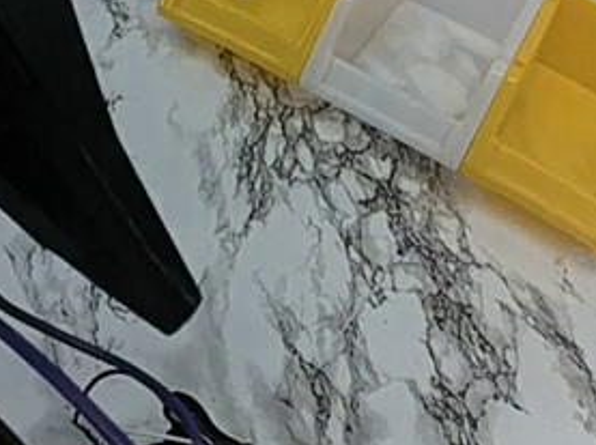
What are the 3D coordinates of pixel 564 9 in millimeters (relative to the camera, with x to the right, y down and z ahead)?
(207, -154, 527)

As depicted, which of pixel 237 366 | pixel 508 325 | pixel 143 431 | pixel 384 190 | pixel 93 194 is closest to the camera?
pixel 93 194

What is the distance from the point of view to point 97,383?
37.9 centimetres

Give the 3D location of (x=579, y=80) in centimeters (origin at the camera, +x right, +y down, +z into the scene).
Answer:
(23.0, -10.7, 56.4)

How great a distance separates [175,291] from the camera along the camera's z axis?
12.5 cm

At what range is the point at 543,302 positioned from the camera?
0.452 m

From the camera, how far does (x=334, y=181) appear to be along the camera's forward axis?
48.1cm

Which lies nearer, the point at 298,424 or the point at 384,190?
the point at 298,424

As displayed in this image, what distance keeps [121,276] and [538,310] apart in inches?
14.70

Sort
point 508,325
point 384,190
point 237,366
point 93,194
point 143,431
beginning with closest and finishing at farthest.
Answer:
point 93,194
point 143,431
point 237,366
point 508,325
point 384,190

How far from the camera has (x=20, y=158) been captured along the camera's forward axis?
0.469 ft

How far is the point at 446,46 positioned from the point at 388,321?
0.251 metres

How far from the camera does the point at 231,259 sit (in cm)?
43.7

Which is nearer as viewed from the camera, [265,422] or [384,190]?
[265,422]

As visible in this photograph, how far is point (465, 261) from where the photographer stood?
0.462 m

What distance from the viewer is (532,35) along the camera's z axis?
1.557ft

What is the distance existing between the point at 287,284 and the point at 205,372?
0.241ft

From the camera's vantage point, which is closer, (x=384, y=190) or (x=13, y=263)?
(x=13, y=263)

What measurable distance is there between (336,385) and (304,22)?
29.4cm

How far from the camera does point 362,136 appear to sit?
0.507 metres

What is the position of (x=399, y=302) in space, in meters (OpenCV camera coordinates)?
(0.060, 0.047, 0.438)

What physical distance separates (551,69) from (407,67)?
0.126 m

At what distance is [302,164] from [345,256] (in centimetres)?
7.3
